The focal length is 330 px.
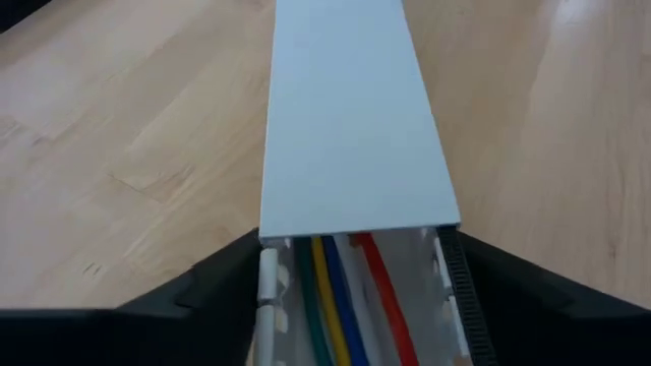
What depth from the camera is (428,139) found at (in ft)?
0.323

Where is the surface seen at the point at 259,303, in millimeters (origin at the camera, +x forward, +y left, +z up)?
(85, 18, -30)

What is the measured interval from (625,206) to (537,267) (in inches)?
3.19

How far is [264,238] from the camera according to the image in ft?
0.282

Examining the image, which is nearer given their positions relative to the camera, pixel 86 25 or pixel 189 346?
pixel 189 346

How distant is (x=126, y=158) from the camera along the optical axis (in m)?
0.159

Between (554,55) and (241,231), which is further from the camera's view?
(554,55)

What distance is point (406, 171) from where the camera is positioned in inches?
3.63

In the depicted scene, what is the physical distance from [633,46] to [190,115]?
0.230 metres

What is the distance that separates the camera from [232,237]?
0.434 feet

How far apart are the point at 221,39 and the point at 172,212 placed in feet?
0.389

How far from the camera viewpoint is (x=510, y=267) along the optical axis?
3.00 inches

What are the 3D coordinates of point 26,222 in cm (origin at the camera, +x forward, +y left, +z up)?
(14.5, 13.4, -1.6)

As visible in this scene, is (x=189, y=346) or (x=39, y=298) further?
(x=39, y=298)

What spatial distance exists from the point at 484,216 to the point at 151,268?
0.432ft

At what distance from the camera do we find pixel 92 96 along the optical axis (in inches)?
7.26

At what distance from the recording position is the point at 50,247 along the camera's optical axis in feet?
0.449
